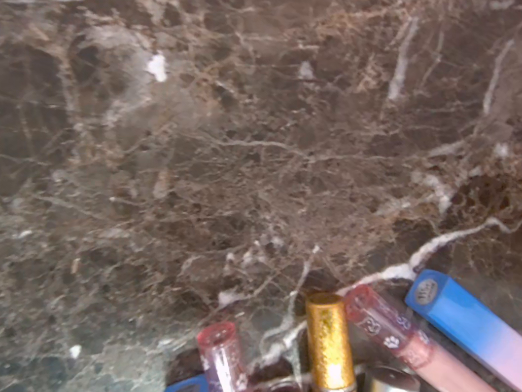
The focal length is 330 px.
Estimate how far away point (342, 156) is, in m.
0.162
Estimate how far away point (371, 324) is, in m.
0.149
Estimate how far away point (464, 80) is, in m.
0.173
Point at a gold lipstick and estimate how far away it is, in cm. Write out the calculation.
Position in the image: (328, 333)
Opposite edges: (311, 366), (352, 361)
Apparent span = sqrt((352 - 311)**2 + (366 - 361)**2) = 41 px
True span ~ 1.8 cm
Depth = focal length * true span / apparent span = 330 * 1.8 / 41 = 14.5 cm
